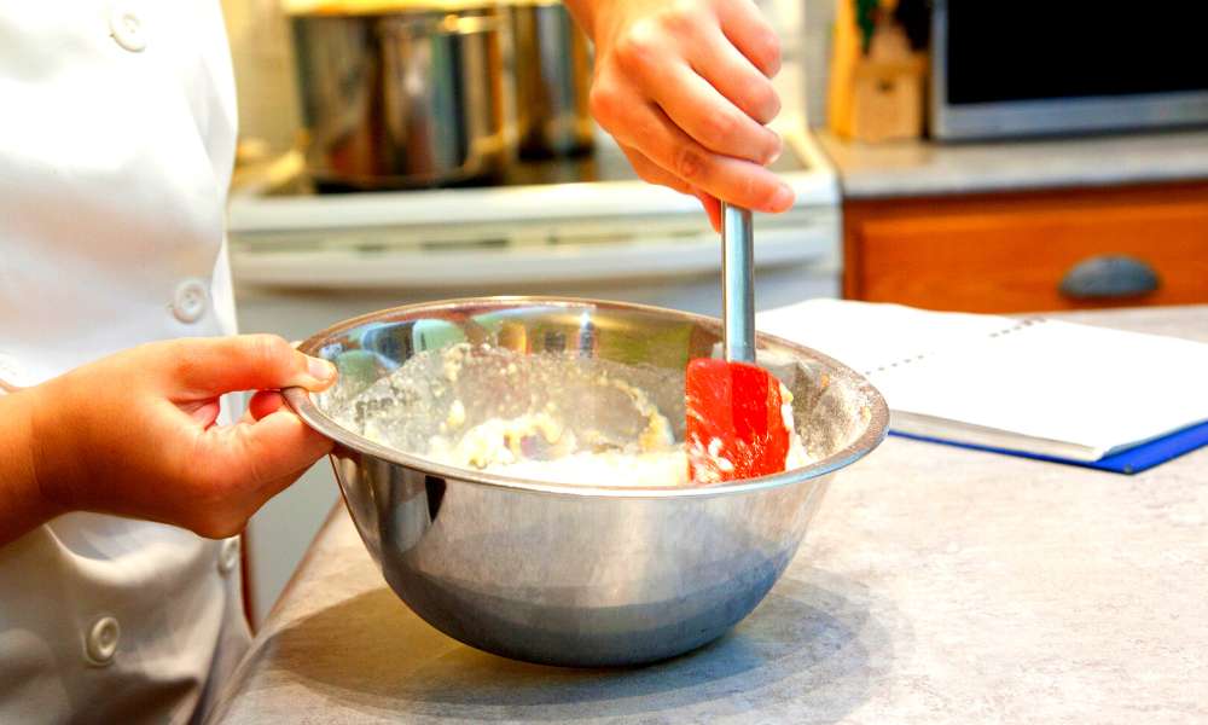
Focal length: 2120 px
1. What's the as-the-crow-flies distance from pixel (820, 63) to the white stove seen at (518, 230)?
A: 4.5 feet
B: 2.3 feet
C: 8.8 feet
B: 2.3 feet
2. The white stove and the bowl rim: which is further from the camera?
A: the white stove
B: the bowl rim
A: the white stove
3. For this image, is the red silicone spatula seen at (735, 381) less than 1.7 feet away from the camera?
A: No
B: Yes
A: No
